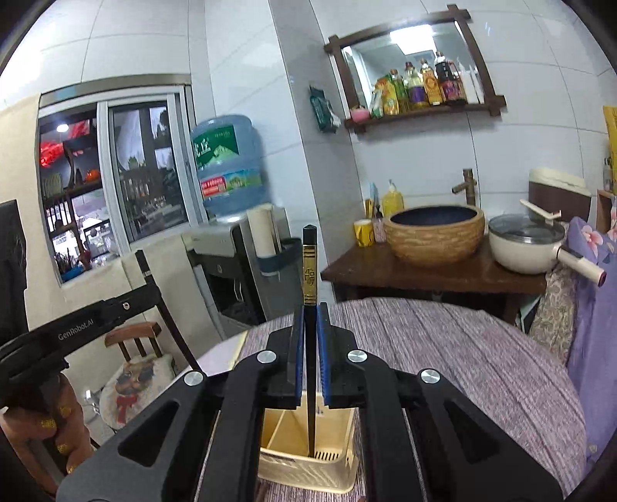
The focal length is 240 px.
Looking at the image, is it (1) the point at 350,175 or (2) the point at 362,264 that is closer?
(2) the point at 362,264

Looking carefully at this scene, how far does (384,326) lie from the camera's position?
1.597ft

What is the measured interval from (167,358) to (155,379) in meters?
0.134

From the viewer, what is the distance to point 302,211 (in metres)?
0.916

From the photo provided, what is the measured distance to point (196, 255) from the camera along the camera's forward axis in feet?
3.186

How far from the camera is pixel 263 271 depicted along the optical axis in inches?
32.58

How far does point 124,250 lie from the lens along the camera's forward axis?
0.743 meters

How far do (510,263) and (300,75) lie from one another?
3.314 ft

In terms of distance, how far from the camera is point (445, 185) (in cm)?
90.2

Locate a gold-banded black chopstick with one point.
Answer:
(309, 270)

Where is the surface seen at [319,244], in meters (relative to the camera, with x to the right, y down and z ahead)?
(0.042, -0.021, 0.922)

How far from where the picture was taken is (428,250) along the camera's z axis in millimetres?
647

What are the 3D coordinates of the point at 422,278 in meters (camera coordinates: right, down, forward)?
(0.338, 0.088, 0.650)

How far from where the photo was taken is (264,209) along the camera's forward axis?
75.5cm

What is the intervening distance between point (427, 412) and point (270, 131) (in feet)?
3.232

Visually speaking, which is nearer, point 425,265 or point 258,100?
point 425,265

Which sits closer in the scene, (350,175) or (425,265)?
(425,265)

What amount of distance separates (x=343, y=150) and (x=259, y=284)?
70.5 centimetres
